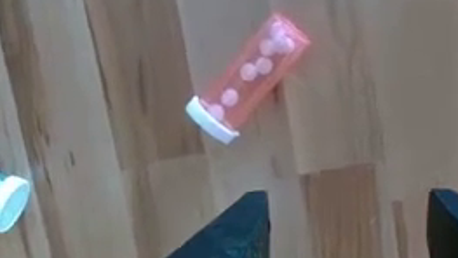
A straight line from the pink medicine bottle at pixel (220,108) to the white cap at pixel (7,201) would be 110mm long.
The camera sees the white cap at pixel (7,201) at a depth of 267mm.
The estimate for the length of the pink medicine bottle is 64mm.
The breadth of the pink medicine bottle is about 22mm.
